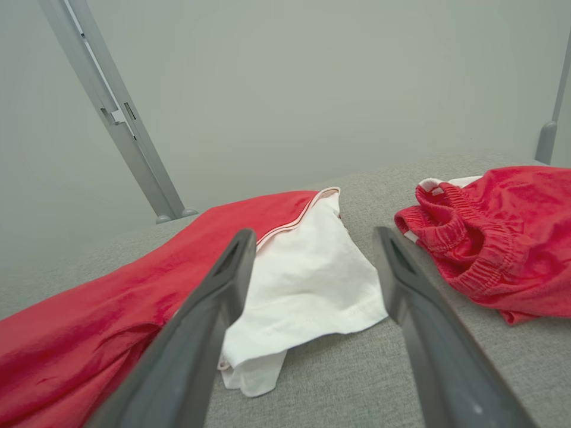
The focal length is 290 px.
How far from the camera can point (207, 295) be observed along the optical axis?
0.261 feet

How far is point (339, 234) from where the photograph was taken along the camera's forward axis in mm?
203

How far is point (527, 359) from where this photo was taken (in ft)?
0.517

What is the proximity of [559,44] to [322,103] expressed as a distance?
1.837 feet

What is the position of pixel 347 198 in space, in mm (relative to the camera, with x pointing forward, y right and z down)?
(355, 75, -18)

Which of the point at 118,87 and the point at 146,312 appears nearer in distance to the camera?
the point at 146,312

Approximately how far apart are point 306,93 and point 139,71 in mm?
332

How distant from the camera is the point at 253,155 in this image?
2.230 feet

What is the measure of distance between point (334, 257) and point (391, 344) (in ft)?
0.217

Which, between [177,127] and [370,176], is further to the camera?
[177,127]

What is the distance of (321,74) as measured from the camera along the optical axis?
60.4cm

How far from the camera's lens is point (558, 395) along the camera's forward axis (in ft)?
0.462

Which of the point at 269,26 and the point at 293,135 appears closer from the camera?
the point at 269,26

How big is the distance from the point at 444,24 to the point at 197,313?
0.733 m

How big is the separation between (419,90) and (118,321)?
2.260 feet

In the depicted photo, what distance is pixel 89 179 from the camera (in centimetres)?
68.1

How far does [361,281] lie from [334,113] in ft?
1.709

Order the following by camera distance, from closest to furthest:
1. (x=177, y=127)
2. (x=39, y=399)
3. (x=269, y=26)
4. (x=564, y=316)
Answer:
(x=564, y=316) < (x=39, y=399) < (x=269, y=26) < (x=177, y=127)

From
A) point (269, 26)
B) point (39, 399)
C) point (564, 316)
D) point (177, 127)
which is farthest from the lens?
point (177, 127)

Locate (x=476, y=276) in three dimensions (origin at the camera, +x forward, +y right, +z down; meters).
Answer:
(0.171, 0.117, 0.038)

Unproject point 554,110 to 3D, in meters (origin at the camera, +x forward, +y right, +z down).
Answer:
(0.678, 0.677, -0.262)

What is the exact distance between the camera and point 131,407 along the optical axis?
5.3 cm

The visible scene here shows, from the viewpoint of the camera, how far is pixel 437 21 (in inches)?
22.25
